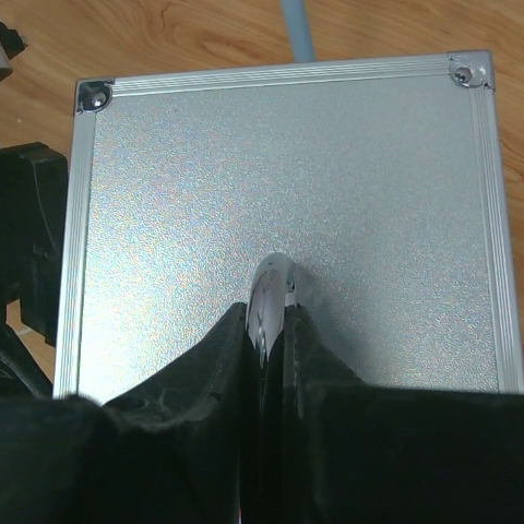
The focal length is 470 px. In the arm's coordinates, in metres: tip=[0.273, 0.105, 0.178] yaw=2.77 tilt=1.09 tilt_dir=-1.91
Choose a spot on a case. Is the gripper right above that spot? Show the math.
Case: at (322, 163)
Where the gripper would land: (262, 315)
Error right in the picture ~ 0.020 m
Error up in the picture ~ 0.053 m
Picture right, in the arm's axes = (cos(yaw), sin(yaw)) = (cos(2.77), sin(2.77)) = (-0.932, 0.363)
Picture up, in the arm's axes = (-sin(yaw), cos(yaw)) = (-0.363, -0.932)
Move = error right * picture right + error up * picture up = 0.020 * (-0.932, 0.363) + 0.053 * (-0.363, -0.932) = (-0.038, -0.042) m
Target = tip + move = (0.273, 0.105) + (-0.038, -0.042) = (0.235, 0.063) m
Distance to move = sqrt((-0.038)**2 + (-0.042)**2) = 0.057 m
Lined up (within 0.02 m)? 0.057 >= 0.02, so no
